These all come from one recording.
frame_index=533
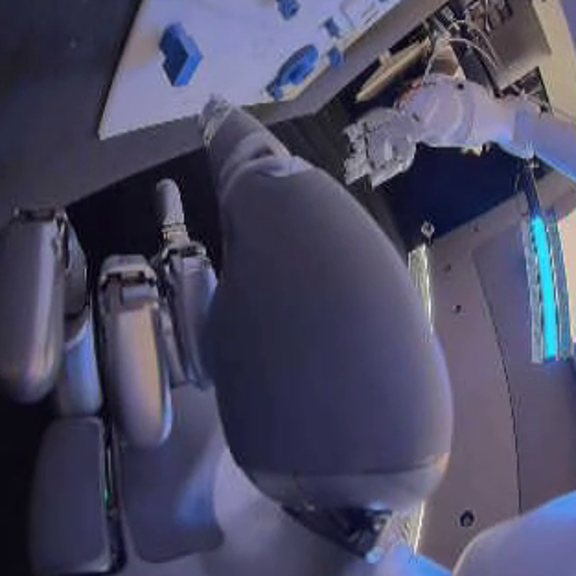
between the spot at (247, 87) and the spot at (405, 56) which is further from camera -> spot at (405, 56)
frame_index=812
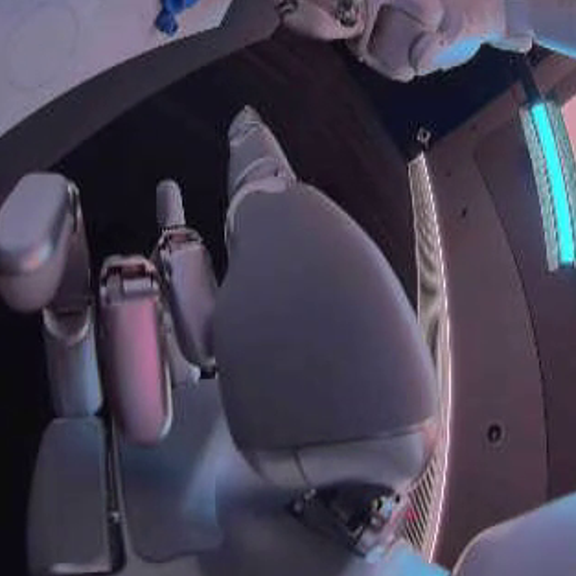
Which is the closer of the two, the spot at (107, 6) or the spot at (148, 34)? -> spot at (107, 6)
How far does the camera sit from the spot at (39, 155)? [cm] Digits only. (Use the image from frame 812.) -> 15.1
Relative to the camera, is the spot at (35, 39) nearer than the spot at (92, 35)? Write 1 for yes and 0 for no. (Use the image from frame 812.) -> 1
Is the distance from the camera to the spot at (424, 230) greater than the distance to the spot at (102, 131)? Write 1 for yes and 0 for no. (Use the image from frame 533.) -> 1
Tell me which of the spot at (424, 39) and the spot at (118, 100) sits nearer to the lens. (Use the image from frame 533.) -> spot at (118, 100)
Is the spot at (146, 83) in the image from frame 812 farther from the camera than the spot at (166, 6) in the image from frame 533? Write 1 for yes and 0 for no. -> 1
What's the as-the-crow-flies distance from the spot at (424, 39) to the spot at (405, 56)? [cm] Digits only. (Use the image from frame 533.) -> 16.1
